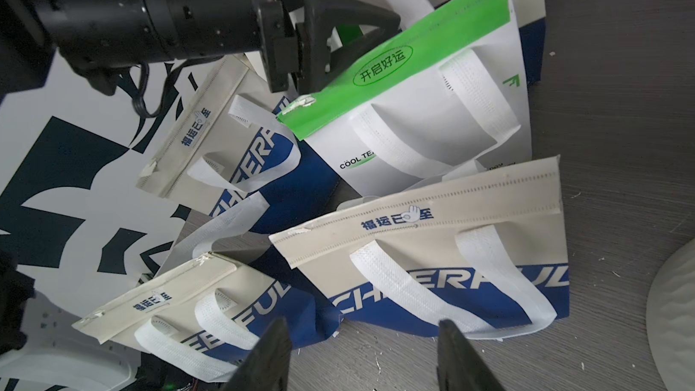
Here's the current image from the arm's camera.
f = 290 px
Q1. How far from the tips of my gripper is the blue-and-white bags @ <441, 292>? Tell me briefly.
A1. Looks like 15.0 cm.

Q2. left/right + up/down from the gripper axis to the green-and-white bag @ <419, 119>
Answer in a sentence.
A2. You'd go 3.8 cm to the right and 1.7 cm up.

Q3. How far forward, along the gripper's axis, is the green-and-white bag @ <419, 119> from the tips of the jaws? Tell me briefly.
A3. Looks like 16.5 cm.

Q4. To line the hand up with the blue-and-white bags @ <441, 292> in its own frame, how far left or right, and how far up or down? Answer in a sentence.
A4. The sideways and vertical offset from the gripper's axis to the blue-and-white bags @ <441, 292> is 5.5 cm to the right and 9.6 cm down.

